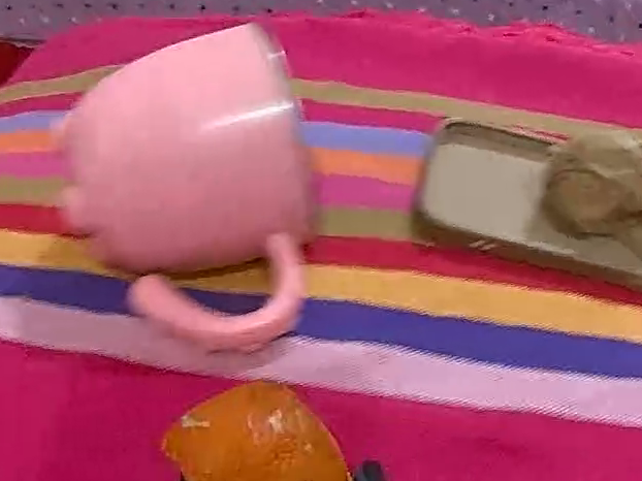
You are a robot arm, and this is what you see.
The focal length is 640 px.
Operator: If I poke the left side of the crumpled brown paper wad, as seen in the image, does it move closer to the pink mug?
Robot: no
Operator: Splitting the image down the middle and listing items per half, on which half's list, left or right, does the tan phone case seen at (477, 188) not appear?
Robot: left
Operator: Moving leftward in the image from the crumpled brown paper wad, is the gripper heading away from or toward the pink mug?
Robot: toward
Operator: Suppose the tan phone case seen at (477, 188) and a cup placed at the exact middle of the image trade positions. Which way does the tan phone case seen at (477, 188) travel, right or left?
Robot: left
